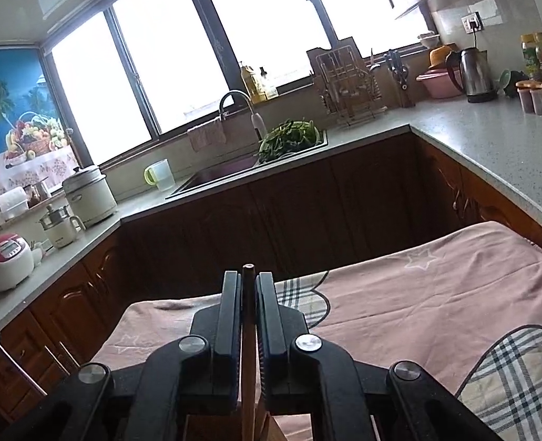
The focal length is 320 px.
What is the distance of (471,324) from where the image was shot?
34.1 centimetres

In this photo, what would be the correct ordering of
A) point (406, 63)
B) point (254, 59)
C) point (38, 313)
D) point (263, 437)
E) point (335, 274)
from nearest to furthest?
point (263, 437), point (335, 274), point (38, 313), point (406, 63), point (254, 59)

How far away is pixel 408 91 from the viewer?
145.8 cm

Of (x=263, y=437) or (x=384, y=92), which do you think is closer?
(x=263, y=437)

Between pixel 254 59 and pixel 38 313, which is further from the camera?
pixel 254 59

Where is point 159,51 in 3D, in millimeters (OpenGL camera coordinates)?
(-750, 1143, -1895)

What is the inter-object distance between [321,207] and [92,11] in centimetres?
214.4

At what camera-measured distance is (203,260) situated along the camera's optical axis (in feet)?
5.09

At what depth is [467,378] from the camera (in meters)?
0.28

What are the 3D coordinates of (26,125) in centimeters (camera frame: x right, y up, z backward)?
(-168.2, 63.1, -169.2)

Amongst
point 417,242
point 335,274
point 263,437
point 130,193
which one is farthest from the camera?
point 130,193

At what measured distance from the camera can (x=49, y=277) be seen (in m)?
1.05

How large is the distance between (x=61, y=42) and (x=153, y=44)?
883 mm

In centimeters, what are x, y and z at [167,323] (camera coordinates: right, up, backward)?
(-20.0, -20.8, -59.8)

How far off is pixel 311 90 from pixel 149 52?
1.18 meters

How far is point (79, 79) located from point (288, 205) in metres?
1.96

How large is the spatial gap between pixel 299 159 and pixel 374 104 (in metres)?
0.57

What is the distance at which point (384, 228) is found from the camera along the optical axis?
1345 millimetres

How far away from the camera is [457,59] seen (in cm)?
108.7

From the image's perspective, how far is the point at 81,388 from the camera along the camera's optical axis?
0.198ft

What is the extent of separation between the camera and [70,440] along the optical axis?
1.78 inches

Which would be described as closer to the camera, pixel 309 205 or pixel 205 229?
pixel 309 205

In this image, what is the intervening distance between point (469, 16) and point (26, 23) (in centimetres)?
274.2
